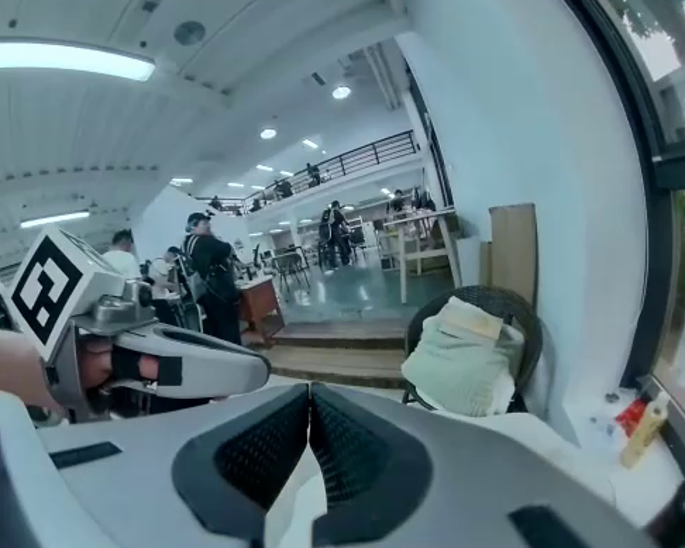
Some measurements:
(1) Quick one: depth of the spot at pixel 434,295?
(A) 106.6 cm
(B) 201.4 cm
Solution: (B)
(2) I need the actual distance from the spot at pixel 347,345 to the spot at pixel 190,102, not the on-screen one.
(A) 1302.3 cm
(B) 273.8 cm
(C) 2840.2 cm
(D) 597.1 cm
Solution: (B)
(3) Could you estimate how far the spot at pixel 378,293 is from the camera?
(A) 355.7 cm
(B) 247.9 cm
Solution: (B)
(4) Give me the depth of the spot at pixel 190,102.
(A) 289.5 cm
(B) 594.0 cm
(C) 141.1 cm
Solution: (C)
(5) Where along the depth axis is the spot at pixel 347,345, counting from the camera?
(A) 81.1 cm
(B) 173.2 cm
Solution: (B)
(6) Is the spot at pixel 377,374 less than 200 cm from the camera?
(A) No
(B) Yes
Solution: (B)
